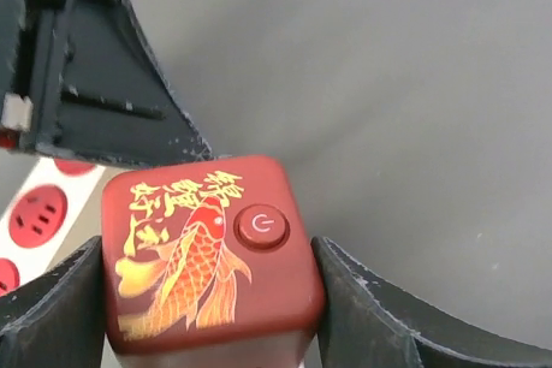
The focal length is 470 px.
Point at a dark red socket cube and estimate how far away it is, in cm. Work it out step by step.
Position in the image: (215, 288)
Edge pixels: (107, 293), (315, 265)
Apparent size = √((315 − 107)² + (293 − 265)²) = 210 px
True size ≈ 5.4 cm
Distance = focal length × true size / apparent size = 470 × 5.4 / 210 = 12.1 cm
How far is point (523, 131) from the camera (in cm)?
21.9
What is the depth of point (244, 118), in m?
0.272
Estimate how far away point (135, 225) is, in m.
0.125
